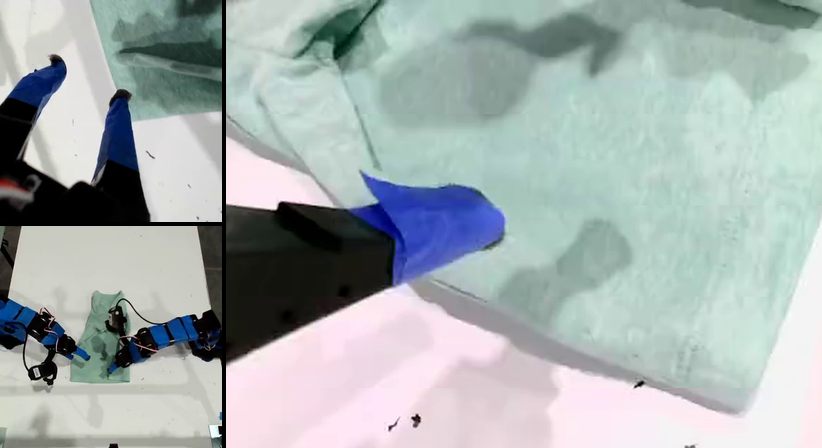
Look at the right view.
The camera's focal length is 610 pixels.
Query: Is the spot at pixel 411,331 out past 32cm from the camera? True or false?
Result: false
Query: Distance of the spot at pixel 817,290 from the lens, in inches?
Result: about 5.6in
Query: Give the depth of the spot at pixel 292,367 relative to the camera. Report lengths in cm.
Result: about 18.4cm
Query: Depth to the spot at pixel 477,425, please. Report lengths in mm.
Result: about 159mm
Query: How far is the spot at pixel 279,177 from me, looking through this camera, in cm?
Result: about 21.0cm
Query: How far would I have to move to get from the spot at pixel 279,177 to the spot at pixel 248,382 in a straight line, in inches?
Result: about 2.8in
